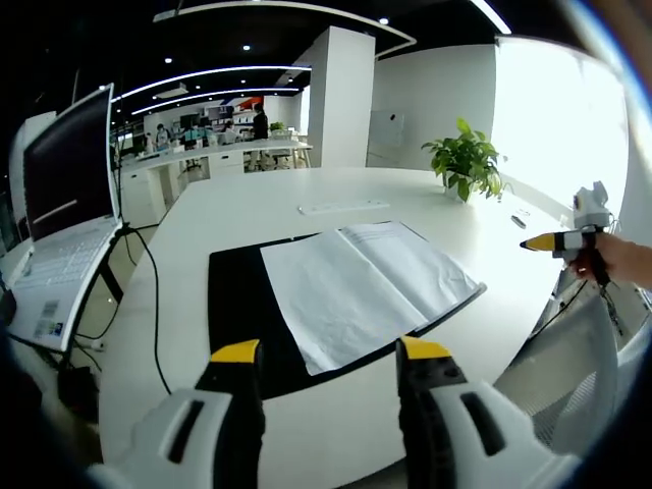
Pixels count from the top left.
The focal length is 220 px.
In this image, the depth of pixel (205, 183) is roughly 88 cm.
Relative to the camera, pixel (376, 410) sits at a depth of 18 cm.
Looking through the camera, pixel (422, 309) is about 30 cm away.
Seen from the camera, pixel (482, 92) lies at a depth of 160 cm.
From the camera's viewpoint, the farther of pixel (296, 299) and pixel (417, 322) is pixel (296, 299).
Pixel (376, 410) and pixel (235, 215) sit about 57 cm from each other.
The distance between the lens and pixel (235, 215) is 58 cm.
